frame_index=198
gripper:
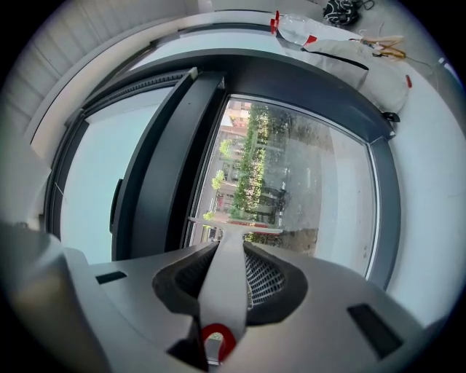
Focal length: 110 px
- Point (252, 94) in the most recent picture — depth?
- about 10.3 inches
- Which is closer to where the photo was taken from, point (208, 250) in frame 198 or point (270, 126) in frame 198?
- point (208, 250) in frame 198
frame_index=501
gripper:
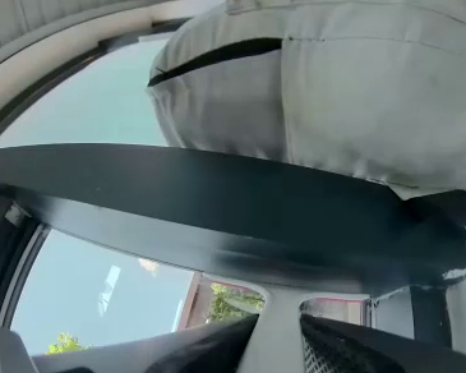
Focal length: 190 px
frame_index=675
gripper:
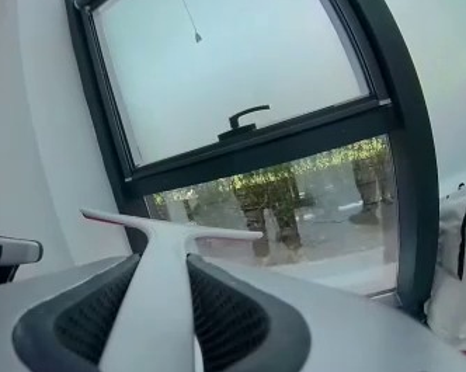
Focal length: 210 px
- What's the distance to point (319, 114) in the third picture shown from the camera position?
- about 22.5 inches
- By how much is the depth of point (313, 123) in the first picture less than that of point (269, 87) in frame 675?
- 12.3 inches
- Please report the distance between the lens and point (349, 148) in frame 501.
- about 5.4 inches
